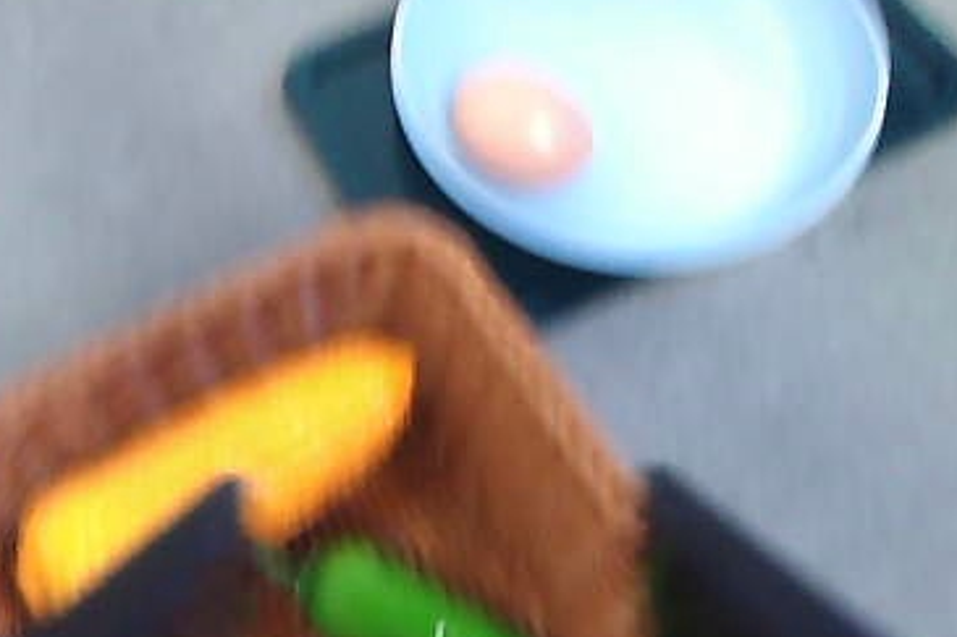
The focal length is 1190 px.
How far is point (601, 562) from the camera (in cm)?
36.8
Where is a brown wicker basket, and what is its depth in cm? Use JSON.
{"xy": [504, 491], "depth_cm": 40.2}
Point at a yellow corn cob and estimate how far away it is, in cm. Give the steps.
Pixel: (310, 423)
Edges: (19, 581), (410, 385)
Size in pixels = sqrt((410 - 19)^2 + (581 - 385)^2) = 437 px
Physical size ≈ 13.5 cm
Distance from the camera = focal length * physical size / size in pixels = 1190 * 13.5 / 437 = 36.8 cm
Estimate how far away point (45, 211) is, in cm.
49.6
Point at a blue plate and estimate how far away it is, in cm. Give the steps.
Pixel: (701, 17)
Edges: (391, 69), (887, 69)
Size in pixels = 887 - 391 = 496 px
Physical size ≈ 21.1 cm
Distance from the camera = focal length * physical size / size in pixels = 1190 * 21.1 / 496 = 50.6 cm
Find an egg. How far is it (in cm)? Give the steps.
Pixel: (520, 129)
Edges: (477, 167), (560, 84)
Size in pixels = sqrt((560 - 477)^2 + (167 - 84)^2) = 117 px
Physical size ≈ 4.9 cm
Distance from the camera = focal length * physical size / size in pixels = 1190 * 4.9 / 117 = 49.8 cm
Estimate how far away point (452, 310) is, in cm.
40.6
